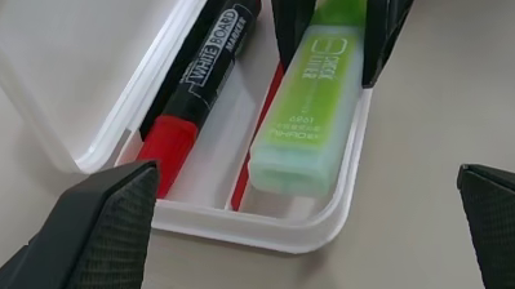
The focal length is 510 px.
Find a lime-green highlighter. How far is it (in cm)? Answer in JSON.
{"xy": [315, 90], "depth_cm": 16.2}
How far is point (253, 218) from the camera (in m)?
0.175
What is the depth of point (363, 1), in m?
0.190
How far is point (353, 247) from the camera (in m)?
0.187
